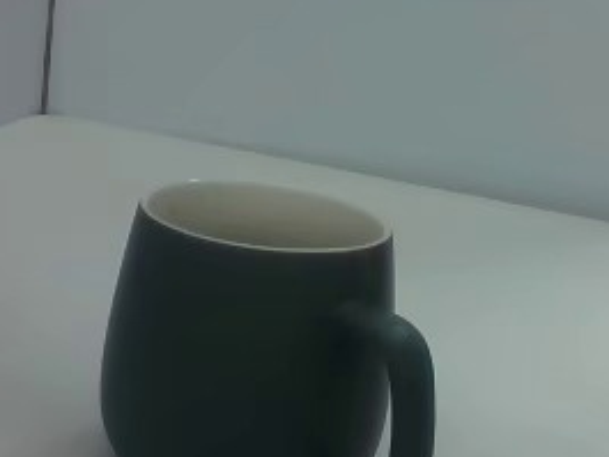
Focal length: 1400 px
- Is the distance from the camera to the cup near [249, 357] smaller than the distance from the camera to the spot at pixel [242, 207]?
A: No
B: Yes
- B
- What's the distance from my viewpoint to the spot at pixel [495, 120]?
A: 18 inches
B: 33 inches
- B
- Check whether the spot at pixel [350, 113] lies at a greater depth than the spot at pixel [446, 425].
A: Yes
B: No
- A
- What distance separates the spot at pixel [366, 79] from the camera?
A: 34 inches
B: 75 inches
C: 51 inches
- A
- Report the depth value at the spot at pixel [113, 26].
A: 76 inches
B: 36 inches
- B
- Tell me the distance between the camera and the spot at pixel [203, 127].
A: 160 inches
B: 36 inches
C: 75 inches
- B
